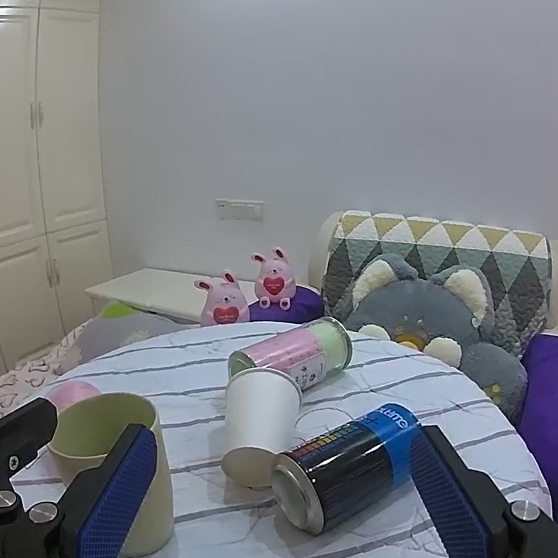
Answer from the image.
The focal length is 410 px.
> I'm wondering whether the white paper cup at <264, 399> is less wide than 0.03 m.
No
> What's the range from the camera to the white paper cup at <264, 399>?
13.0 in
